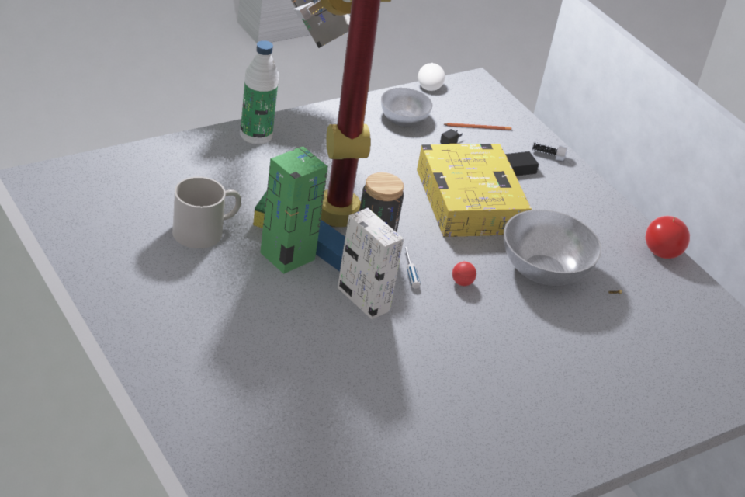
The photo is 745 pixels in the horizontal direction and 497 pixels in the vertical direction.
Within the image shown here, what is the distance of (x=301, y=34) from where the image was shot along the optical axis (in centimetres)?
447.2

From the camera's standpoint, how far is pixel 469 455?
1979 mm

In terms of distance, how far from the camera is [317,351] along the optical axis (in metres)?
2.107

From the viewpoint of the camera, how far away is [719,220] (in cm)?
262.8

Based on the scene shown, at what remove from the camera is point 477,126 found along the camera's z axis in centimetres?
266.9

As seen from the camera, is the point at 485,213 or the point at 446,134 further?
the point at 446,134

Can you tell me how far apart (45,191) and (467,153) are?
0.784m

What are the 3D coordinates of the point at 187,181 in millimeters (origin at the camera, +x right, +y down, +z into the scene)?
(-320, -116, 2264)

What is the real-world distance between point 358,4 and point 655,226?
701mm

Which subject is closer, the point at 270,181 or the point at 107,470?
the point at 107,470

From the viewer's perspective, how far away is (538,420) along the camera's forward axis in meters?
2.055

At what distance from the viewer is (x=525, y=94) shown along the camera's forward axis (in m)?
4.394

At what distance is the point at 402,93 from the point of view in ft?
8.775

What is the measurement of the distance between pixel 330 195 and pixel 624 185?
806 millimetres

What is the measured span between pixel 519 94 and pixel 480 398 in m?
2.454

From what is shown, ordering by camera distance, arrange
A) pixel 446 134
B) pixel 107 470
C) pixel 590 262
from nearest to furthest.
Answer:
pixel 107 470 < pixel 590 262 < pixel 446 134

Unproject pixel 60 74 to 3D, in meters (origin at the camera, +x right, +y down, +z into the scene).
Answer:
(-0.978, -0.547, 4.109)
